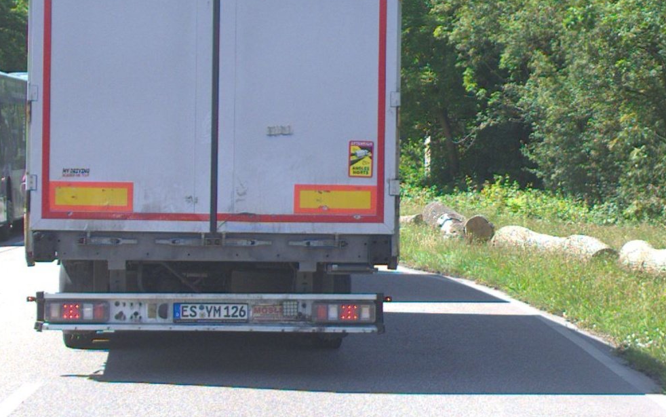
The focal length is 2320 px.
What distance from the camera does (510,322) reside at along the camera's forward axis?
21923mm

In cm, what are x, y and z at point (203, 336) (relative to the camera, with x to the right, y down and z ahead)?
(-87, 86, 1570)

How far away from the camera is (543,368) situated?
17.3 m

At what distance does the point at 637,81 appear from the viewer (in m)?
44.4

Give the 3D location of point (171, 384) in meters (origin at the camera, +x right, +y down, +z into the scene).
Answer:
(-1.09, 1.18, 15.66)

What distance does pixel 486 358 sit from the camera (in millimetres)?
18138

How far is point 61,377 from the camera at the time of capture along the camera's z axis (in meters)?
16.0

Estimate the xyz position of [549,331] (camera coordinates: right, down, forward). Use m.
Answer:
(1.94, 1.09, 20.81)

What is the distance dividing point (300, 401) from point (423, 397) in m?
0.84

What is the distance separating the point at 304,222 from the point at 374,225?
0.47m

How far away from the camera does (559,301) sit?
78.8 feet

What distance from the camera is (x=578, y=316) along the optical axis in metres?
22.6

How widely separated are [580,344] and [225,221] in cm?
499

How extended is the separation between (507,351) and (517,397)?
3.26 metres

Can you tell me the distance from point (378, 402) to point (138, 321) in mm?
1820

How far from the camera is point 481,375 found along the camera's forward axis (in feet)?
54.9

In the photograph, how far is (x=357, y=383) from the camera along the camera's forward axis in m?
16.0

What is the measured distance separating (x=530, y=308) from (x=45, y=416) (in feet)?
35.0
